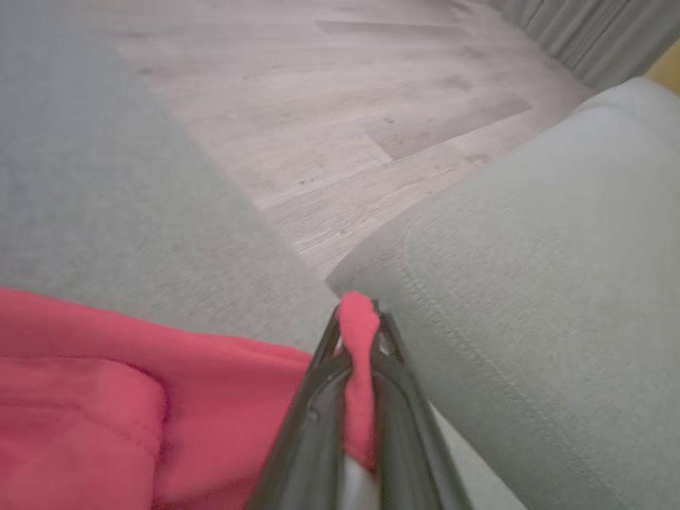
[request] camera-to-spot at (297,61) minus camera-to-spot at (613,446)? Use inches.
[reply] ~35.9 inches
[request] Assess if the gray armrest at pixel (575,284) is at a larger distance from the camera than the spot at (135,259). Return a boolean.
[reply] true
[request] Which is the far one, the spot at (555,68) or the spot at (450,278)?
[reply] the spot at (555,68)
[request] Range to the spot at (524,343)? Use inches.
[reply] ~11.7 inches
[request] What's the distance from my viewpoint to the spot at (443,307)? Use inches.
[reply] ~12.2 inches
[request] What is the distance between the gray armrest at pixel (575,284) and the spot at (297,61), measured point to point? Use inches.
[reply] ~44.1 inches
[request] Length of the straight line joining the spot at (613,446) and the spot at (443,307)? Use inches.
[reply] ~7.2 inches
